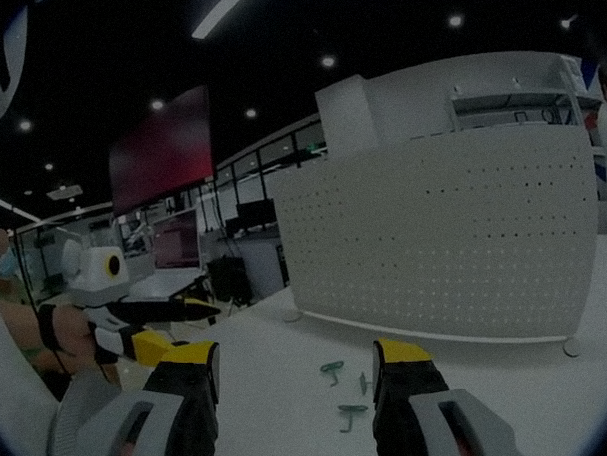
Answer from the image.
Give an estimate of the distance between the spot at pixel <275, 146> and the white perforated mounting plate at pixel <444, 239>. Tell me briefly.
Somewhere around 4.482 m.

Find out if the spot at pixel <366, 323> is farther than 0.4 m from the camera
yes

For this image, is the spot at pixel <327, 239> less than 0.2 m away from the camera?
no

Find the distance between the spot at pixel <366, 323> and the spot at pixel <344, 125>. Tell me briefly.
2.689 m

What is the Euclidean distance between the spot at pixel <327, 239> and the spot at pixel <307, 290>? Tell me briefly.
Best guess: 0.158 m.

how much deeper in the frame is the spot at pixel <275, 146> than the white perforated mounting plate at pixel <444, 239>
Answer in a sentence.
The gap is 4.083 m.

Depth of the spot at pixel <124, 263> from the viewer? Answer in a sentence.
I'd say 0.213 m.

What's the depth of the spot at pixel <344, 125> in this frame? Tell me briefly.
Approximately 2.659 m.

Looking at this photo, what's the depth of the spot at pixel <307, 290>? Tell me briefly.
Approximately 0.570 m.

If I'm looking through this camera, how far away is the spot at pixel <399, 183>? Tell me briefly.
Close to 0.367 m.

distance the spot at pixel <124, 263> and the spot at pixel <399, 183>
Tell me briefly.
About 0.430 m.

